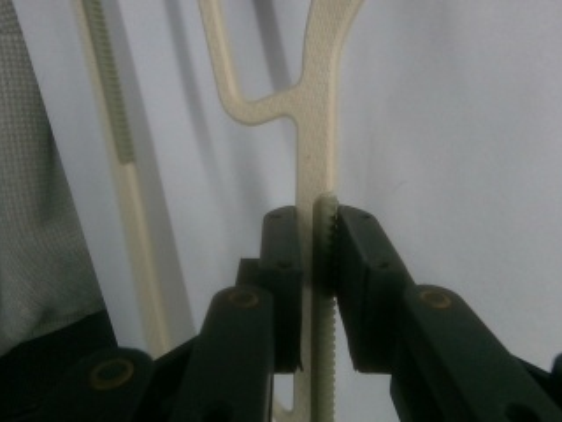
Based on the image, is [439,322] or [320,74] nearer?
[439,322]

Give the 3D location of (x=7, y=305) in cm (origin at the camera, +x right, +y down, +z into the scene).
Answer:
(-15.5, 5.3, 21.5)

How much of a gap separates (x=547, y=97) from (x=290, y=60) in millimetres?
111

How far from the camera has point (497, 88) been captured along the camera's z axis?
6.27 inches

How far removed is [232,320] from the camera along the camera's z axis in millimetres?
61

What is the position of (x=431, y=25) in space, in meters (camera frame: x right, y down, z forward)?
(0.061, -0.075, 0.153)

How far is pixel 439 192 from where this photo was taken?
161 millimetres

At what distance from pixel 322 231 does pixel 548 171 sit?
0.440ft

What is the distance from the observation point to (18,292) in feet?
0.684

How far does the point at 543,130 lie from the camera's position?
0.163 metres

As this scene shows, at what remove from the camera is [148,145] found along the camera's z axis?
14.8 cm

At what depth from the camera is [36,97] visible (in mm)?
187

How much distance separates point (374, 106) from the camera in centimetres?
15.5

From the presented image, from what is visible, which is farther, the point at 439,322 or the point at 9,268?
the point at 9,268

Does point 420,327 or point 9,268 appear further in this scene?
point 9,268

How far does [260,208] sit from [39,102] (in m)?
0.129

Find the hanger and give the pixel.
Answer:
(317, 113)

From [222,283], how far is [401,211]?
8.0cm
